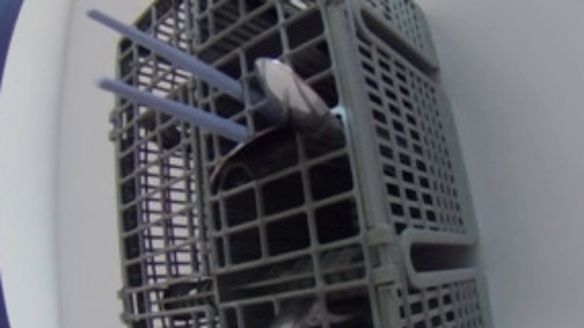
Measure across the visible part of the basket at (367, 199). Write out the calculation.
Physical size ≈ 17.6 cm
Edges: (119, 204), (460, 156)
Apparent size = √((460 − 119)² + (204 − 156)²) = 344 px
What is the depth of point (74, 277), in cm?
52.7
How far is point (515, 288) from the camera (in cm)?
22.0
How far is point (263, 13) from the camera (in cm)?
17.4
